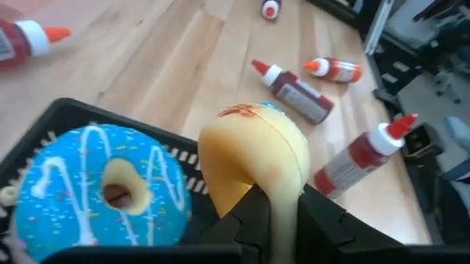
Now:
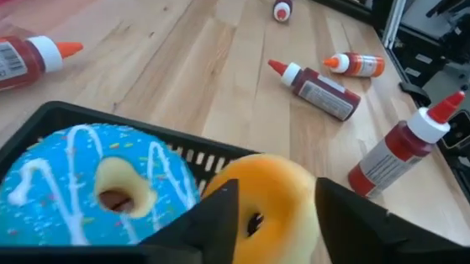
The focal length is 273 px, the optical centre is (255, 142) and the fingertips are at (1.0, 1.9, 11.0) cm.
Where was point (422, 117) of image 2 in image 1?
[380, 133]
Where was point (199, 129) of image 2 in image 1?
[181, 125]
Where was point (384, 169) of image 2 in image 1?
[345, 174]
